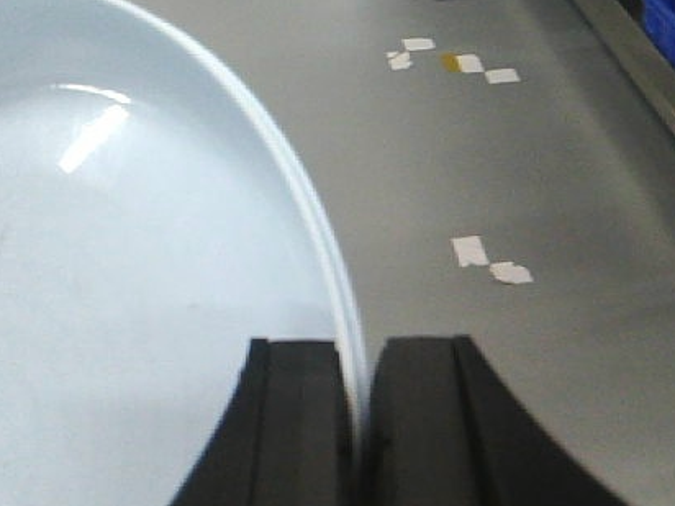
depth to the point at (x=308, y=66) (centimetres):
179
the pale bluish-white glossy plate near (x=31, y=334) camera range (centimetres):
18
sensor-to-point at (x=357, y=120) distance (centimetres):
167
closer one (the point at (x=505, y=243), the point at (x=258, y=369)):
point at (x=258, y=369)
